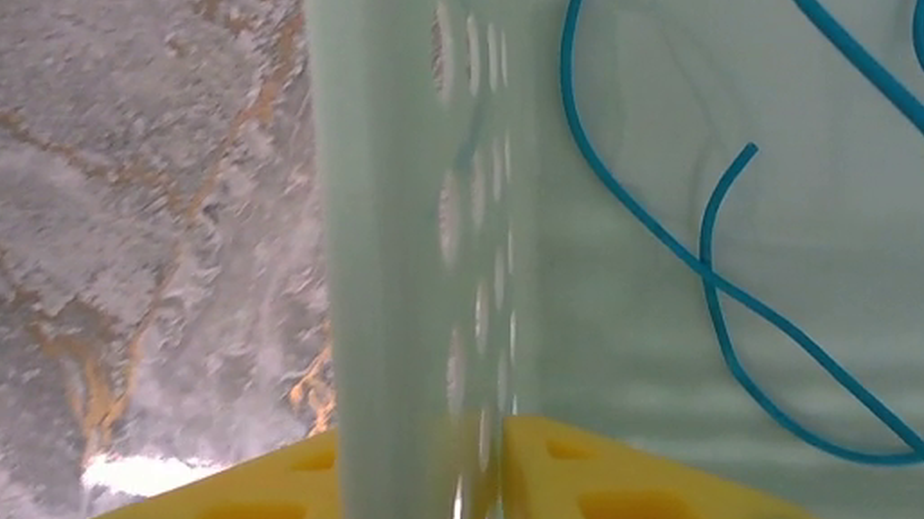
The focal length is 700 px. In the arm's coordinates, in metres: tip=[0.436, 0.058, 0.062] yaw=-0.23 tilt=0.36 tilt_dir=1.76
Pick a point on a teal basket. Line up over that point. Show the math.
Teal basket: at (601, 343)
Where the gripper would land: (474, 343)
Error right in the picture: about 0.025 m
Error up in the picture: about 0.001 m
Picture right, in the arm's axes = (cos(yaw), sin(yaw)) = (cos(-0.23), sin(-0.23)) = (0.974, -0.228)
Picture up, in the arm's axes = (-sin(yaw), cos(yaw)) = (0.228, 0.974)
Move = error right * picture right + error up * picture up = 0.025 * (0.974, -0.228) + 0.001 * (0.228, 0.974) = (0.025, -0.005) m
Goal = tip + move = (0.436, 0.058) + (0.025, -0.005) = (0.461, 0.053) m
Distance to move = sqrt(0.025^2 + (-0.005)^2) = 0.025 m
Already lined up (within 0.02 m)? 0.025 >= 0.02, so no
